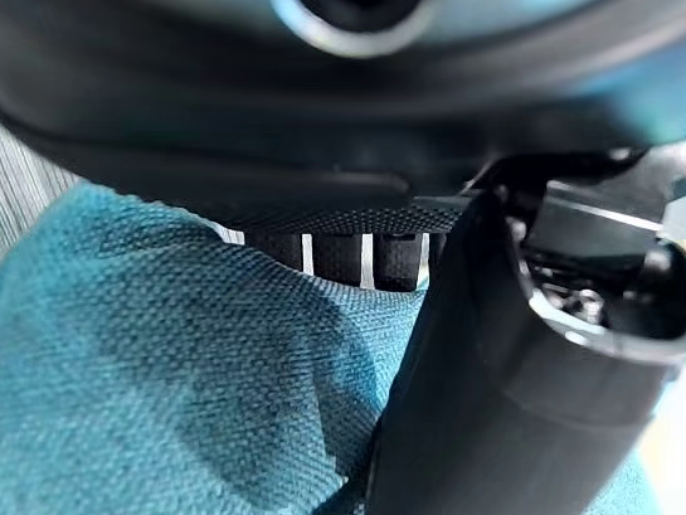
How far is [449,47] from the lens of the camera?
4.4 cm

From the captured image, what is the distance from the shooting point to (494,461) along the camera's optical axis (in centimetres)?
6.0

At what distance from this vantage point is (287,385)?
0.079 metres

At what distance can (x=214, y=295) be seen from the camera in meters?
0.082

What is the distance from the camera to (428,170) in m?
0.060

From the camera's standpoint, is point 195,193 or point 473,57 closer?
point 473,57

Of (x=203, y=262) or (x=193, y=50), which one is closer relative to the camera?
(x=193, y=50)

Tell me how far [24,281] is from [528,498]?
0.348ft

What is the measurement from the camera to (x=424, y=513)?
0.228 feet

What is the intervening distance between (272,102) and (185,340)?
0.051 meters

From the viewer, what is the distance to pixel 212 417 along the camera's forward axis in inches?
2.97

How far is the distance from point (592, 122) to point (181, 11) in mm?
51

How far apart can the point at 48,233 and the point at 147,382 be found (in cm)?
4.0

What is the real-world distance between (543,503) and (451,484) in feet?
0.053

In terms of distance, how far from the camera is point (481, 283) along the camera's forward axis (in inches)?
2.29

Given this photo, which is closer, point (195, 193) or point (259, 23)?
point (259, 23)

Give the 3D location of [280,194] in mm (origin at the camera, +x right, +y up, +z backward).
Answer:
(-10, 11, -67)

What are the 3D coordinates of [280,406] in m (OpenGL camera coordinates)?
(-0.013, -0.030, -0.078)

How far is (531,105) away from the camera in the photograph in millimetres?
47

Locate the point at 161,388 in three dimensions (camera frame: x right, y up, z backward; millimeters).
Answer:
(-34, -25, -75)

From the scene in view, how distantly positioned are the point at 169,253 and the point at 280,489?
5.2cm
